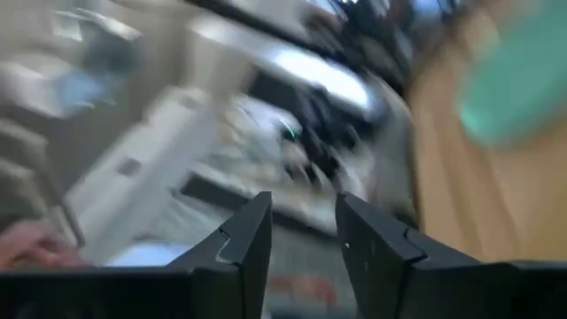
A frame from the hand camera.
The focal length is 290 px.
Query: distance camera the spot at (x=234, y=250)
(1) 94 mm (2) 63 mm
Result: (2)
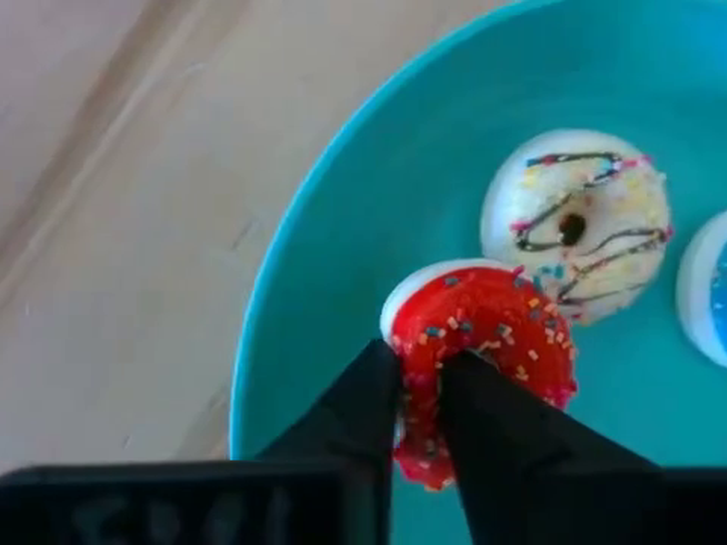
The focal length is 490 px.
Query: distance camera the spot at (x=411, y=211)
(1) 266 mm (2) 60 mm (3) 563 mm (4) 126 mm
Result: (4)
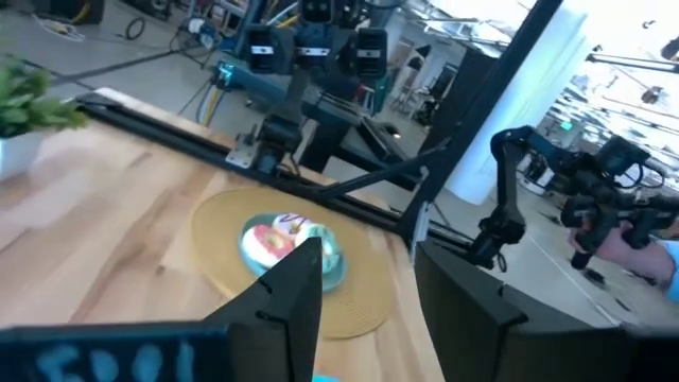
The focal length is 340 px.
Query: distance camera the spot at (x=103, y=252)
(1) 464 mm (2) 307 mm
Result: (1)
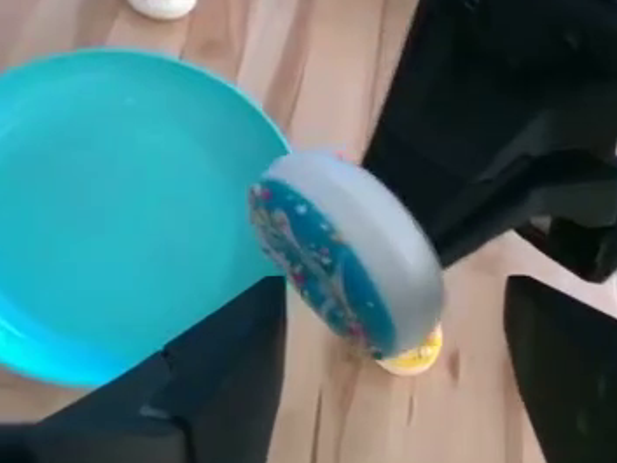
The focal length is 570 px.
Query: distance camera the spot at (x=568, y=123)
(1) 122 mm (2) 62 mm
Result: (1)
